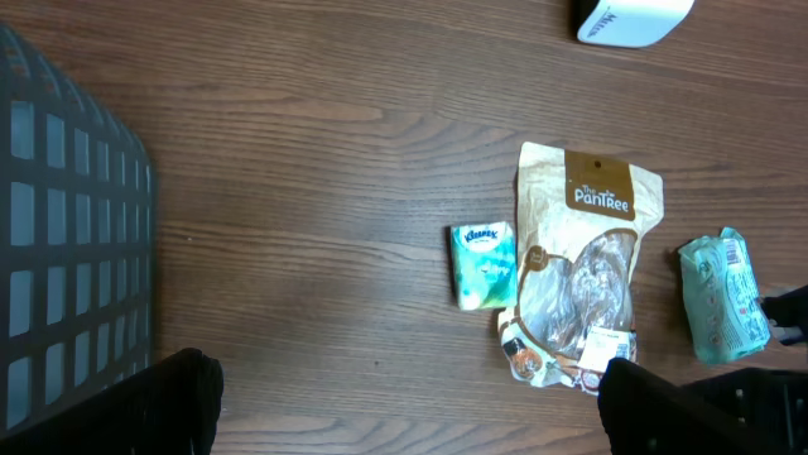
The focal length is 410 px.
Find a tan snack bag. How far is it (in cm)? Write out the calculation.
Position in the image: (590, 197)
Edge pixels: (565, 383), (595, 155)
Apparent size = √((595 − 565)² + (383 − 155)²) = 230 px
True size ≈ 22.0 cm
Depth = focal length × true size ÷ apparent size = 410 × 22.0 ÷ 230 = 39.2 cm
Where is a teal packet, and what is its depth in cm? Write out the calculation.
Position in the image: (720, 286)
Edge pixels: (703, 236), (737, 358)
Apparent size = √((737 − 703)² + (358 − 236)²) = 127 px
True size ≈ 11.7 cm
Depth = focal length × true size ÷ apparent size = 410 × 11.7 ÷ 127 = 37.8 cm
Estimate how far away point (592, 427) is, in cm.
40.5
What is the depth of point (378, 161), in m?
0.382
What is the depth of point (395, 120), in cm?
38.5
